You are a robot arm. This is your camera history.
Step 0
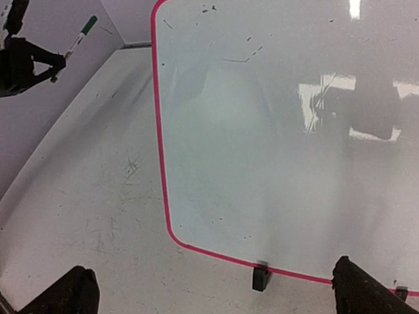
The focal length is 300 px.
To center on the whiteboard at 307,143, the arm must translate right.
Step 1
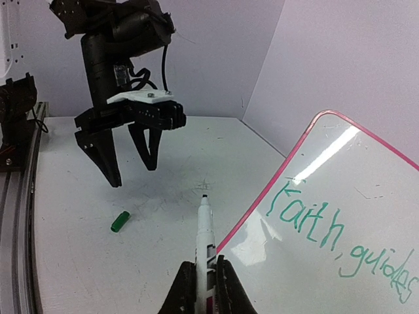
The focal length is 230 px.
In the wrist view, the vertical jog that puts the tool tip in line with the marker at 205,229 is 0.8 cm up.
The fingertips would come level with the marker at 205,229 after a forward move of 2.0 cm.
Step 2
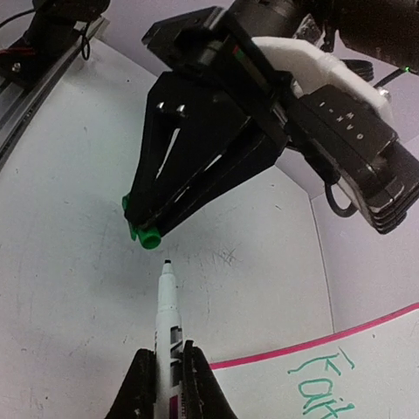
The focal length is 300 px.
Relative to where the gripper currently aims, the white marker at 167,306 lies 0.2 cm to the left and 0.9 cm up.
